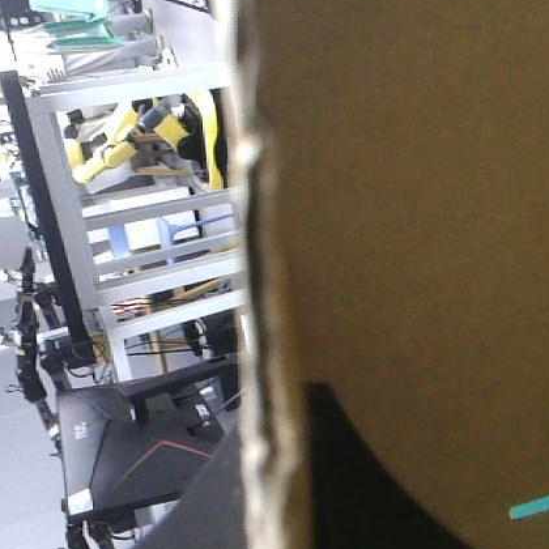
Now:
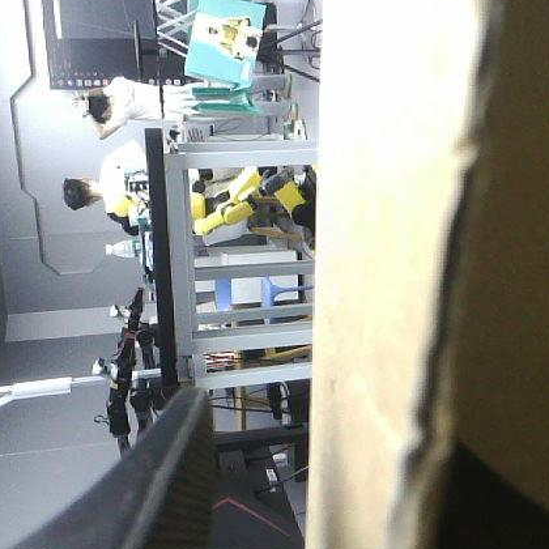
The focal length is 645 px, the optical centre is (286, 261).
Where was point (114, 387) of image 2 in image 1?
[20, 354]
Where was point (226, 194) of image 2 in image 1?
[103, 135]
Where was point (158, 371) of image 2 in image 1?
[65, 330]
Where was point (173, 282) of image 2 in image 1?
[63, 236]
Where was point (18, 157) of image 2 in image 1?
out of view
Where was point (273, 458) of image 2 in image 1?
[201, 393]
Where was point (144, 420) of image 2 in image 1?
[60, 381]
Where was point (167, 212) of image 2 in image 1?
[41, 161]
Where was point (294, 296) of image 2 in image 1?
[194, 232]
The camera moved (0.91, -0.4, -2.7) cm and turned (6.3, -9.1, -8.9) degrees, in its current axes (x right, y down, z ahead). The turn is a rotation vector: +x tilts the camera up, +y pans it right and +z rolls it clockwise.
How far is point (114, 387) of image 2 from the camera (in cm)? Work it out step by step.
Same point in image 1: (20, 354)
Lens distortion: small
With the camera's turn undone = (20, 354) rotated by (-6.3, 9.1, 8.9) degrees = (114, 387)
Parallax in x = 114 - 114 = 0 px, too small to triangulate
Estimated depth: about 180.2 cm
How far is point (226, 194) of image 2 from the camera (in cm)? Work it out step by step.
Same point in image 1: (103, 135)
Lens distortion: small
With the camera's turn undone = (103, 135) rotated by (-6.3, 9.1, 8.9) degrees = (227, 192)
Parallax in y = 192 - 194 = -2 px, too small to triangulate
Estimated depth: about 348.1 cm
